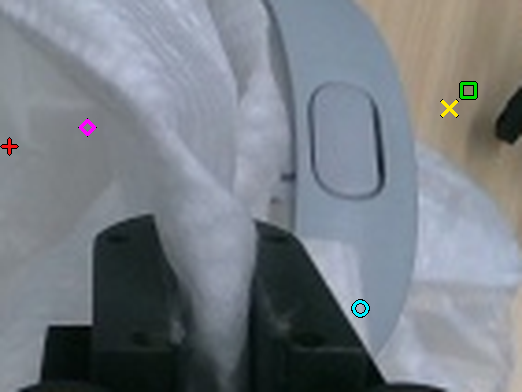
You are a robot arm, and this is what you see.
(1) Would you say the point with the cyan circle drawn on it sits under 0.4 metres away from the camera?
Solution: Yes
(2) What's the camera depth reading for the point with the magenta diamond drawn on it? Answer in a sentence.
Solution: It's 0.354 metres away.
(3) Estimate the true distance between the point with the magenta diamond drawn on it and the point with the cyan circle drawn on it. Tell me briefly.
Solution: About 0.177 metres apart.
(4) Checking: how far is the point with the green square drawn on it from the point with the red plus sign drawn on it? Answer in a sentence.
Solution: It's about 0.336 metres.
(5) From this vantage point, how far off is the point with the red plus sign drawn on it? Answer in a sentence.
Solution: It's roughly 0.347 metres from the lens.
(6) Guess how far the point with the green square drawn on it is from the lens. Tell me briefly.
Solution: 0.571 metres.
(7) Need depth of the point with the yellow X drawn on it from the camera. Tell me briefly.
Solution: 0.564 metres or so.
